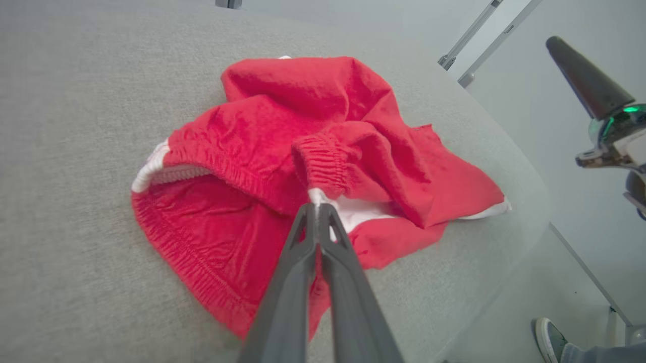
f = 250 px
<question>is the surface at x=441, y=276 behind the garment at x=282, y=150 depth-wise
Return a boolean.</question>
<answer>true</answer>
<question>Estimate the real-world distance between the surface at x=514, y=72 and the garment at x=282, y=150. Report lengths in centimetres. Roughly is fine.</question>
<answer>approximately 108 centimeters</answer>
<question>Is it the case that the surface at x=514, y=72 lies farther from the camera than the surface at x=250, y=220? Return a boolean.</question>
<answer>true</answer>
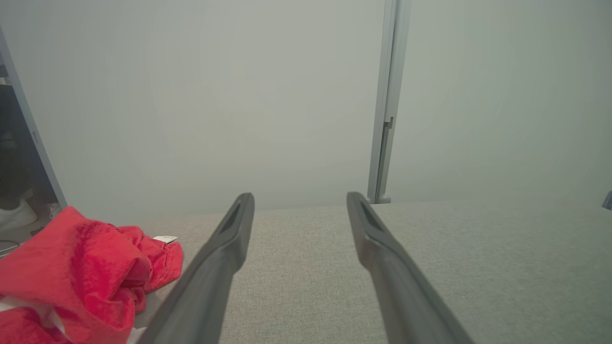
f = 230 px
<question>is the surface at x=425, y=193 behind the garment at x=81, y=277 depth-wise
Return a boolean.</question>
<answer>true</answer>
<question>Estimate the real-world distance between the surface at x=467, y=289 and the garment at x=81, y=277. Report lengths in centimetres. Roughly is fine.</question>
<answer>approximately 39 centimeters</answer>
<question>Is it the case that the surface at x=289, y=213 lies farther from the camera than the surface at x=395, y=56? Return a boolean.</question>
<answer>false</answer>
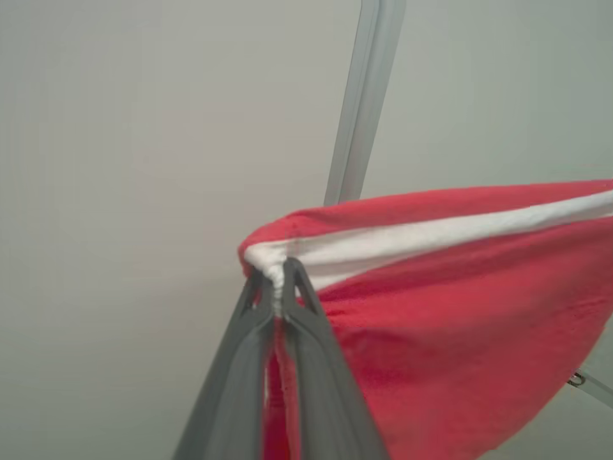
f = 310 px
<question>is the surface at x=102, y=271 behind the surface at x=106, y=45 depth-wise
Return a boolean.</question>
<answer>true</answer>
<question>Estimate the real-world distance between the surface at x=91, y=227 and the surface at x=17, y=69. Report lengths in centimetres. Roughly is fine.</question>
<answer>approximately 14 centimeters</answer>
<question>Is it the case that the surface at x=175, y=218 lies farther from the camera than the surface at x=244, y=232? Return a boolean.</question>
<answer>false</answer>
